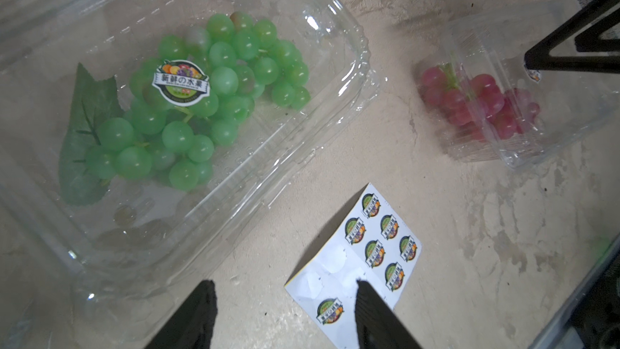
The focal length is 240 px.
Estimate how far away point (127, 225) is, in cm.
17.0
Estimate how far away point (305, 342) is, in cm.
18.6
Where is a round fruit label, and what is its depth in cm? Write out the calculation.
Location: (182, 81)
Edges: (163, 63), (199, 100)
Apparent size = sqrt((199 - 163)^2 + (100 - 63)^2) = 52 px
Actual size ≈ 2.3 cm
Distance = focal length * actual size / apparent size = 240 * 2.3 / 52 = 10.6 cm
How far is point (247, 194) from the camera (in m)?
0.194
